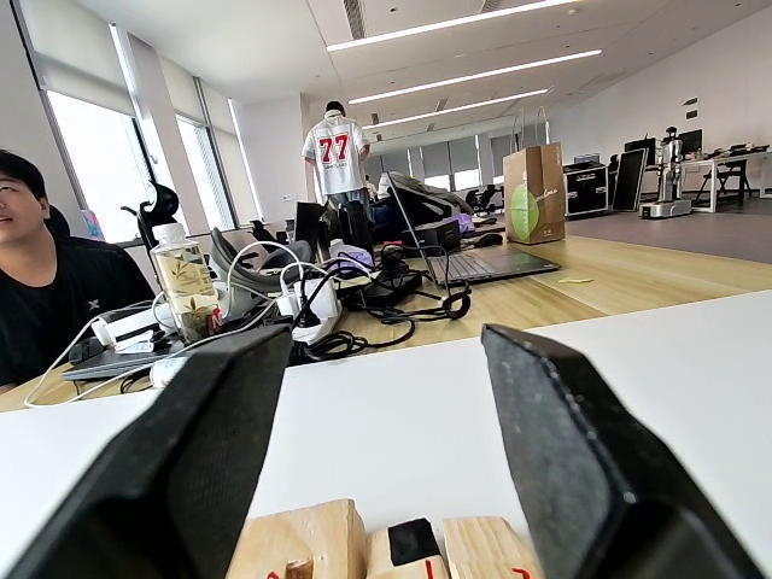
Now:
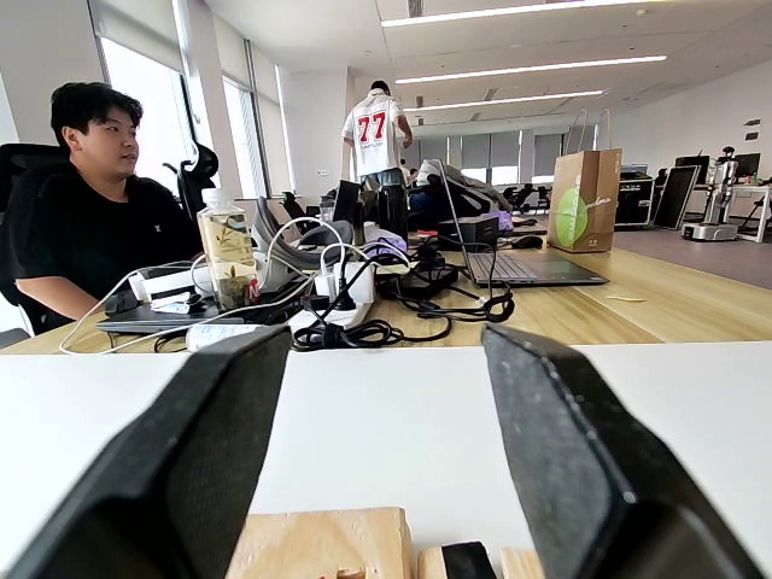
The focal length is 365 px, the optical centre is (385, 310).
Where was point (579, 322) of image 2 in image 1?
[533, 308]
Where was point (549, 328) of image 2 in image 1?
[504, 317]
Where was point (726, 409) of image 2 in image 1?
[661, 368]
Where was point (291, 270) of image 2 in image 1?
[255, 295]
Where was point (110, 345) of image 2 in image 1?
[76, 393]
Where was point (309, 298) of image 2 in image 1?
[273, 320]
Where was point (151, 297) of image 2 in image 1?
[116, 340]
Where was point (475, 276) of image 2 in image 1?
[437, 278]
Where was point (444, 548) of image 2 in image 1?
[390, 528]
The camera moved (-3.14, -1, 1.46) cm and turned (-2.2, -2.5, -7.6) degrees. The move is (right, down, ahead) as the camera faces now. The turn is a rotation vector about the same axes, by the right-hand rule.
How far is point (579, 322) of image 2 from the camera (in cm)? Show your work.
Same point in image 1: (533, 308)
Lens distortion: small
Corrected for the turn = (533, 308) rotated by (2.2, 2.5, 7.6) degrees = (552, 315)
Parallax in x = 552 - 579 = -27 px
Pixels from centre = 552 - 385 = 167 px
Depth = (focal length · move right - pixels from centre · move ahead) / parallax = (365 · (-3.14) - 167 · 1.46) / (-27) = (-1146.1 - 243.82) / (-27) = -1389.92 / (-27) = 51.5 cm
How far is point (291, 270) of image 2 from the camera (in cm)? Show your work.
Same point in image 1: (255, 295)
Lens distortion: small
Corrected for the turn = (255, 295) rotated by (2.2, 2.5, 7.6) degrees = (276, 265)
Parallax in x = 276 - 291 = -15 px
Pixels from centre = 276 - 385 = -109 px
Depth = (focal length · move right - pixels from centre · move ahead) / parallax = (365 · (-3.14) - (-109) · 1.46) / (-15) = (-1146.1 - (-159.14)) / (-15) = -986.96 / (-15) = 65.8 cm
